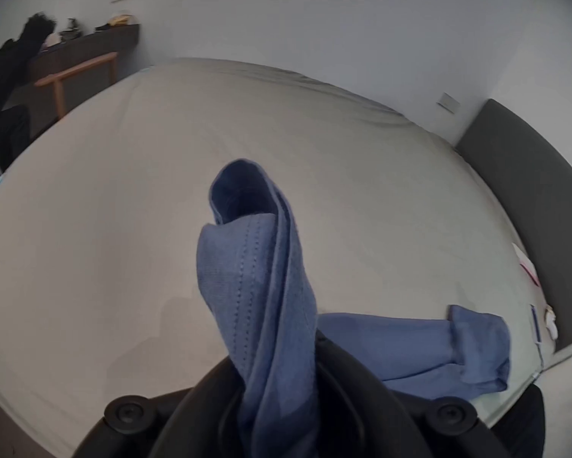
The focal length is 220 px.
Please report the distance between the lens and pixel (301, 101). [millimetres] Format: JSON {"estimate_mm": 694}
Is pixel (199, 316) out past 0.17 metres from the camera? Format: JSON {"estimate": true}
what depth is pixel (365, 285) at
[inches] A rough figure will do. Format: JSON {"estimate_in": 12}
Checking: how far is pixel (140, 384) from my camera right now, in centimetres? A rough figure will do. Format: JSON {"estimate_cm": 15}
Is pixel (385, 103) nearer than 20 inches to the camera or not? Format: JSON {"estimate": false}
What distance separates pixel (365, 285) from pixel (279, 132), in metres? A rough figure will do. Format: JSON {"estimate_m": 0.40}
